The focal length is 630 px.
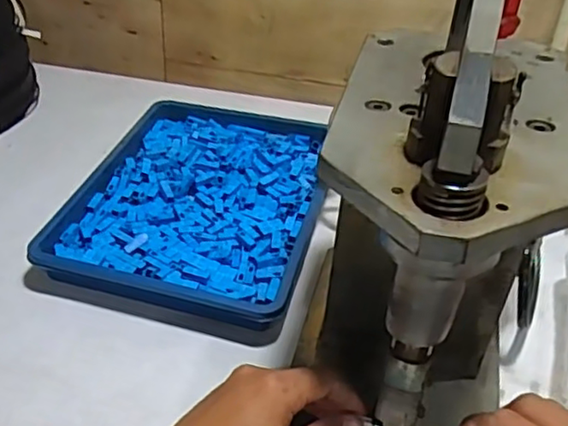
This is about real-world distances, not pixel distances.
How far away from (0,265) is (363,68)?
381mm

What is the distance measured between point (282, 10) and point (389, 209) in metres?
0.68

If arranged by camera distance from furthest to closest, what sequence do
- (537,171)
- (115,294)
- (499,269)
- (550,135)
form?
(115,294), (499,269), (550,135), (537,171)

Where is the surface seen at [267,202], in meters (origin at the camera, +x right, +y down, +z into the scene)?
(-0.019, -0.010, 0.635)

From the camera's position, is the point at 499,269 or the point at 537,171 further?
the point at 499,269

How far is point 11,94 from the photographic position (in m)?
0.77

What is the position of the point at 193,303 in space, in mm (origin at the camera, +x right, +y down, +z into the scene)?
(-79, 78, 533)

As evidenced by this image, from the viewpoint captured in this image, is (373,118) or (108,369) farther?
(108,369)

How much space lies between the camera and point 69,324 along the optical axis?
52.7 cm

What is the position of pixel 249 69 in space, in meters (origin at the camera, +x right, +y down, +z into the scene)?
(-0.056, -0.217, 0.982)

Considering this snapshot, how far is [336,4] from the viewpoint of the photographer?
89.7 cm

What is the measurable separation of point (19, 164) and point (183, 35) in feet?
1.22

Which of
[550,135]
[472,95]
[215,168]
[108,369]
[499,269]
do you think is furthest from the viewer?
[215,168]

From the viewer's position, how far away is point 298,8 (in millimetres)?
912

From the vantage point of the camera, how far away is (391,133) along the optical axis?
14.30 inches

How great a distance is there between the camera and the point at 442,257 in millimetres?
296

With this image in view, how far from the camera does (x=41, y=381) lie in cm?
47.4

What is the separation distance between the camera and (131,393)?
1.537 ft

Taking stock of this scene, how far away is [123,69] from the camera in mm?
1010

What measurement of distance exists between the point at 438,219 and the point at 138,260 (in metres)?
0.34

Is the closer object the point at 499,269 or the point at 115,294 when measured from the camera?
the point at 499,269

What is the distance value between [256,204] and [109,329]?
19.8 centimetres

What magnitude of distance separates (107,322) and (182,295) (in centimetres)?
7.0
